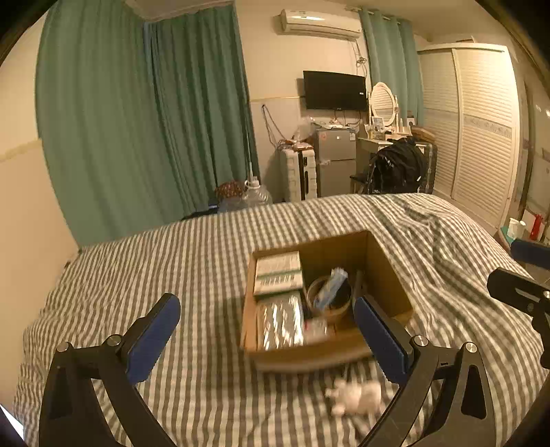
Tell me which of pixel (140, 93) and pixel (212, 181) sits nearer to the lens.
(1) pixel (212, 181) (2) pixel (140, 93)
2
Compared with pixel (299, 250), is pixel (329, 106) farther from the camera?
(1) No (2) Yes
2
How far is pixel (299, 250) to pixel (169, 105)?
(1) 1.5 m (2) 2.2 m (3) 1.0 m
2
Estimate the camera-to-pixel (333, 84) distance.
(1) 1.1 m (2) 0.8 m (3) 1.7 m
3
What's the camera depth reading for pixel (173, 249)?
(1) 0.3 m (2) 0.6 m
2
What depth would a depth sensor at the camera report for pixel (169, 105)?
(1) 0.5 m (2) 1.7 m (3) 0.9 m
2
